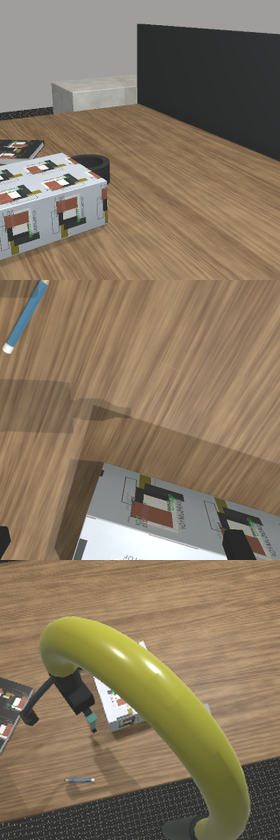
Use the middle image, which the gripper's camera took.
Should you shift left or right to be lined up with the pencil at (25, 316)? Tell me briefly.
Relative to the gripper, the pencil at (25, 316) is on the left.
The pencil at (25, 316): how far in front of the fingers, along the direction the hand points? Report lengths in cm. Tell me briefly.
Along the gripper's pointing direction, the pencil at (25, 316) lies ahead of the fingertips by 16.2cm.
